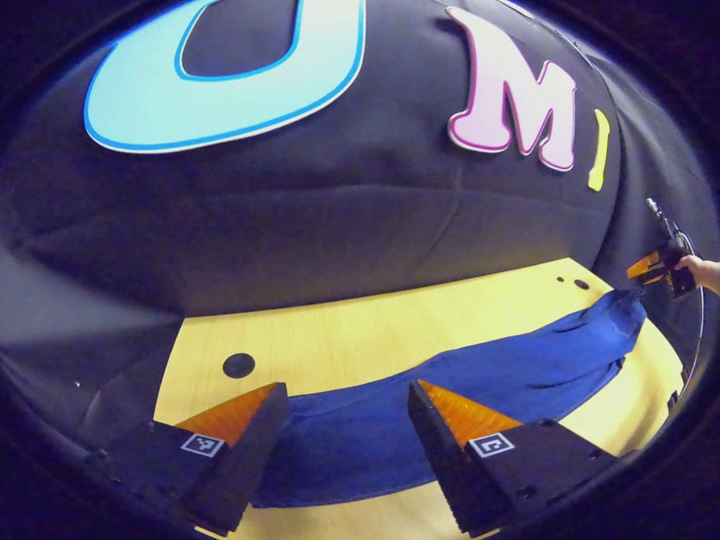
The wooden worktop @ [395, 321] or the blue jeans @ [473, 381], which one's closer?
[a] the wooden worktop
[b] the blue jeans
b
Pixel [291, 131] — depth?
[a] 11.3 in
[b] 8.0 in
b
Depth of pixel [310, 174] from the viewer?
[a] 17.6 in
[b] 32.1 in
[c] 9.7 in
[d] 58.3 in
c
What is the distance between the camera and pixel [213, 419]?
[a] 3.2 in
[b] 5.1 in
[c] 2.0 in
a
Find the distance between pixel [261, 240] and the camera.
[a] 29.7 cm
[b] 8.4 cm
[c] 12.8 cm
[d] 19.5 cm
a
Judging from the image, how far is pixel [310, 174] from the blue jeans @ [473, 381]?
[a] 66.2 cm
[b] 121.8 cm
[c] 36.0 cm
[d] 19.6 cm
c
